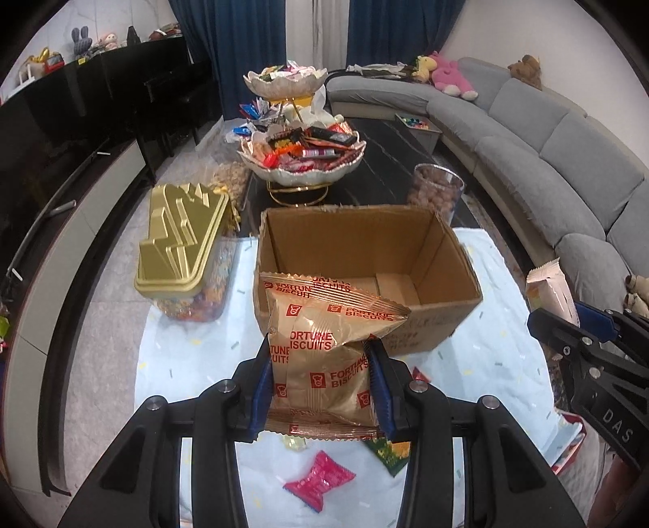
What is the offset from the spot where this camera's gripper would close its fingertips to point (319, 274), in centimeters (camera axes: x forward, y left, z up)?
(27.1, 0.3, 3.7)

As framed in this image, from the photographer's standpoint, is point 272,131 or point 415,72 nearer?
point 272,131

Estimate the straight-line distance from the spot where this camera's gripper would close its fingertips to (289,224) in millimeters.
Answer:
215

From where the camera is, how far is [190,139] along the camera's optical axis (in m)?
1.844

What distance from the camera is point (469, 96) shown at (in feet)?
4.772

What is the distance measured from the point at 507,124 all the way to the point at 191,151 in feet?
8.238

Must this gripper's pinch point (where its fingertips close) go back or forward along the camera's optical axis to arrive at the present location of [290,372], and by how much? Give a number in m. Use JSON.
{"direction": "back", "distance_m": 0.038}

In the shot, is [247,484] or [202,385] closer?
[247,484]

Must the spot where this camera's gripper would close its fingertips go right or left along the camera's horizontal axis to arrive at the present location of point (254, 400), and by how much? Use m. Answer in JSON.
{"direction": "left", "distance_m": 0.021}

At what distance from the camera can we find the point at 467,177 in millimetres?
1336

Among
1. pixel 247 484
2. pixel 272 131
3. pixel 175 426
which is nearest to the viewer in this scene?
pixel 175 426

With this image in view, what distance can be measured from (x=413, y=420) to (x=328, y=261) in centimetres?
32.1

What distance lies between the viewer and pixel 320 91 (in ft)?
2.025

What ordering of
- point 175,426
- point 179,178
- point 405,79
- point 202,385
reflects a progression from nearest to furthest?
point 175,426, point 202,385, point 179,178, point 405,79

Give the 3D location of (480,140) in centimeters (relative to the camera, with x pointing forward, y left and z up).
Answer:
(98.1, -84.1, 71.6)

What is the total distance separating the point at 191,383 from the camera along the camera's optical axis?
311mm

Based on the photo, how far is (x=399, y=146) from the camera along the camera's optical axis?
761mm

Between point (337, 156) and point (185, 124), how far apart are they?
179.5 centimetres

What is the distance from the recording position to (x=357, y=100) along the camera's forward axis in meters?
1.496

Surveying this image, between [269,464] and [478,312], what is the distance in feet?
1.358

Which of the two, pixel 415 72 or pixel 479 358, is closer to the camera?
pixel 479 358

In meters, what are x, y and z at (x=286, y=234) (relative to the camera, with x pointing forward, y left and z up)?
(0.329, 0.046, 0.055)

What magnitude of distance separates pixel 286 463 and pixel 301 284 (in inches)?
10.99

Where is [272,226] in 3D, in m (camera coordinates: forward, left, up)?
(0.315, 0.063, 0.065)

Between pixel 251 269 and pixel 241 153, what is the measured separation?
0.245m

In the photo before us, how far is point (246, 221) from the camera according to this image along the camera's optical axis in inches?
20.49

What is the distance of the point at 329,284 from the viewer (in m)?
0.109
